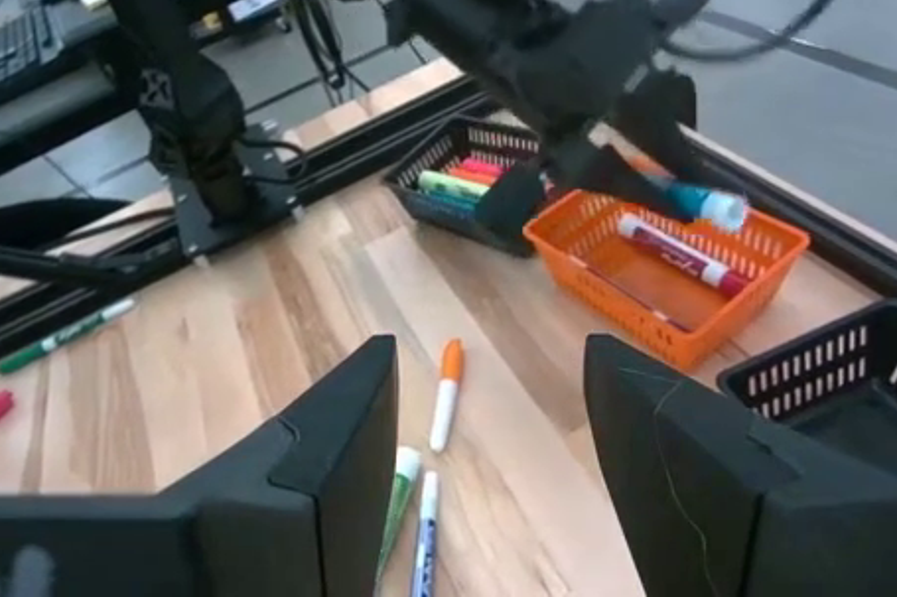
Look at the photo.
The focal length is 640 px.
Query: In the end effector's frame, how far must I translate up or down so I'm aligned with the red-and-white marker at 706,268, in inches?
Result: 4.5in down
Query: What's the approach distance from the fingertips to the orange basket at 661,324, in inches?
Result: about 9.6in
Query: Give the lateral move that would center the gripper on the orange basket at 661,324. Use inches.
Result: 5.0in to the right
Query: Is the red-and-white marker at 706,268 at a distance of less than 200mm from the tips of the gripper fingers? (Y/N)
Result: N
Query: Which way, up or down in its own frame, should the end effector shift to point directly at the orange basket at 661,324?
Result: down
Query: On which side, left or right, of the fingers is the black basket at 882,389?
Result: right
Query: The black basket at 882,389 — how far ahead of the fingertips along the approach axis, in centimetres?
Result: about 21.1cm
